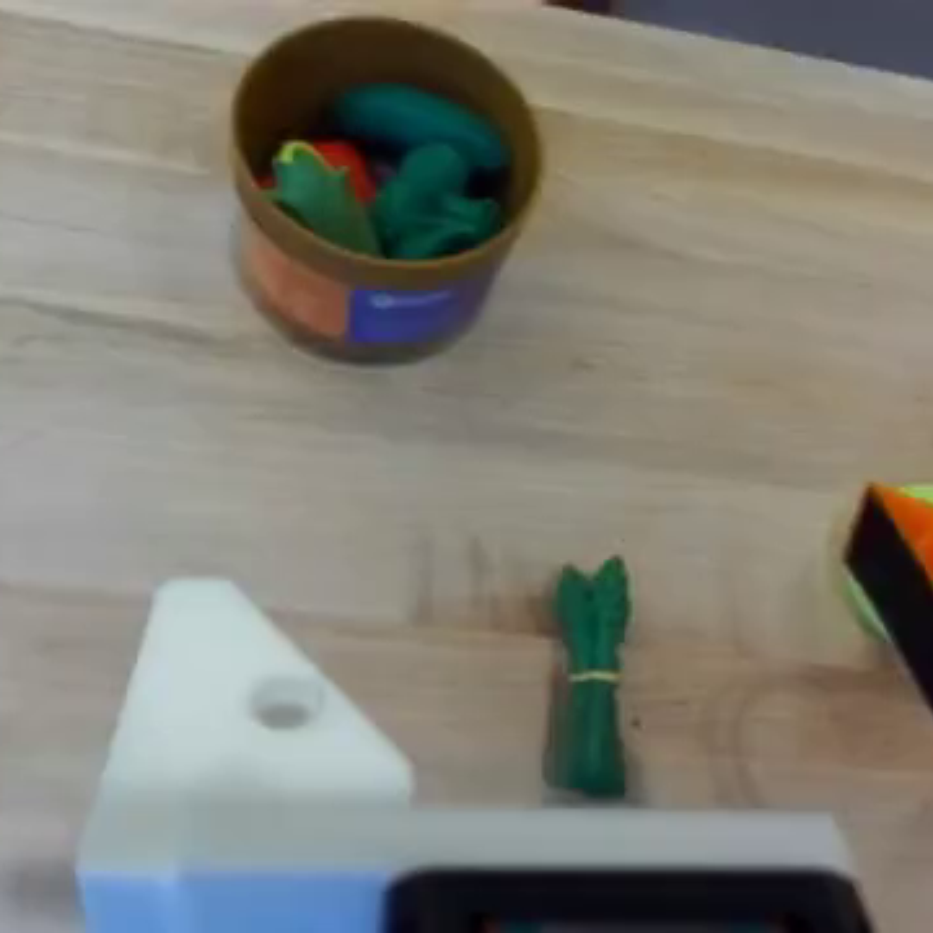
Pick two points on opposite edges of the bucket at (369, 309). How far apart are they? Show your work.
True size: about 13.3 cm
Edges: (237, 190), (535, 190)
Size in the image = 535 - 237 = 298 px
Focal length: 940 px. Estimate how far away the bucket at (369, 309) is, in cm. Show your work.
Distance = focal length * true size / size in the image = 940 * 13.3 / 298 = 42.0 cm
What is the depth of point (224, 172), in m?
0.505
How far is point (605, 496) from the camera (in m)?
0.467
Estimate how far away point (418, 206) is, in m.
0.419
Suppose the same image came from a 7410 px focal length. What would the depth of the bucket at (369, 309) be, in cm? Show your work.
Distance = focal length * true size / size in the image = 7410 * 13.3 / 298 = 330.7 cm
